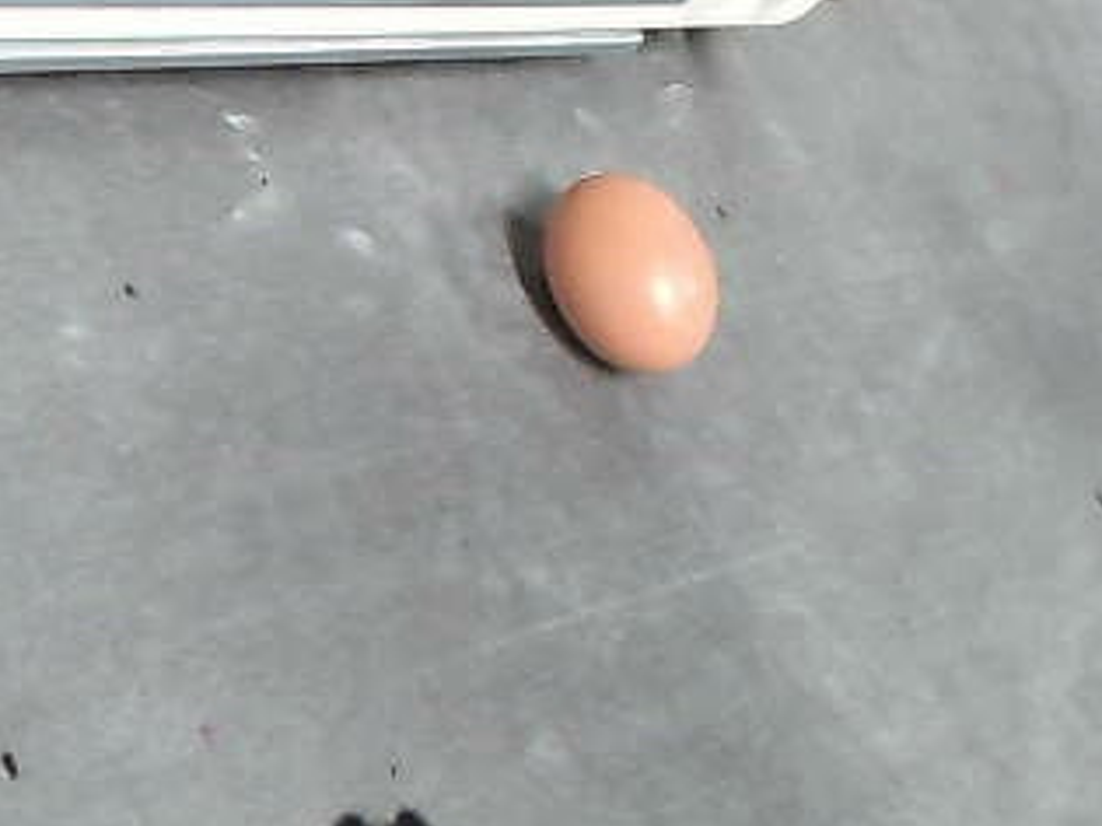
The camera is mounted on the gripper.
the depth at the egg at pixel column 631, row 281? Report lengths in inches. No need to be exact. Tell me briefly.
I'd estimate 17 inches.

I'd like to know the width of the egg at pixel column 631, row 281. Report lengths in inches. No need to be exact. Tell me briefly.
I'd put it at 2 inches.

